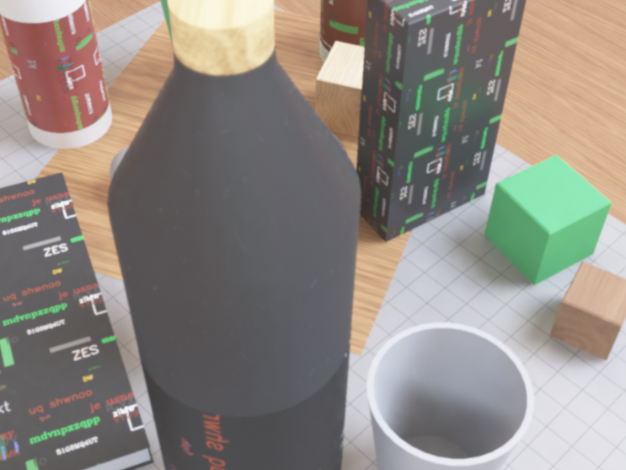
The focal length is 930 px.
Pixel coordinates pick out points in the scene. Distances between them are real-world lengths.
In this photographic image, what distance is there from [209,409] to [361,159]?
11.05 inches

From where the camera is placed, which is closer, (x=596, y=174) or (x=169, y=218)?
(x=169, y=218)

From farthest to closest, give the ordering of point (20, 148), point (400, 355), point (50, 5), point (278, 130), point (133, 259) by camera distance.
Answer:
point (20, 148), point (50, 5), point (400, 355), point (133, 259), point (278, 130)

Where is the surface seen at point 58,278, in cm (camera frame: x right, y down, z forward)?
(-15.6, 2.6, 57.2)

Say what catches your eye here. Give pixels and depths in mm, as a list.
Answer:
- cube [546,218]: 566 mm
- cup [446,408]: 502 mm
- bottle [238,257]: 292 mm
- box [432,98]: 543 mm

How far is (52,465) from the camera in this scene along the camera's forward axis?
19.23 inches

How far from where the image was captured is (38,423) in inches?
19.88

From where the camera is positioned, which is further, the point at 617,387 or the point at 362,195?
the point at 362,195

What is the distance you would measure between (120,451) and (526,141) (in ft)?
4.515

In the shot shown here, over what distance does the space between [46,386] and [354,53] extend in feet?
1.056

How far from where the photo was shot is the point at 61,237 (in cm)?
59.5

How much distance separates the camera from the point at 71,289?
56.7cm

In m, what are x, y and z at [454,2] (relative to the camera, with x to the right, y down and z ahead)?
(0.076, -0.125, 0.502)

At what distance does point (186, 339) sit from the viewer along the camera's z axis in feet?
1.052

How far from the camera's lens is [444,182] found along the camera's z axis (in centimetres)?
61.0

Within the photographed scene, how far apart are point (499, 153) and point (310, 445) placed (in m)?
0.352

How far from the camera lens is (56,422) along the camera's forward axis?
50.5cm

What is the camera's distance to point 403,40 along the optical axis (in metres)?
0.499
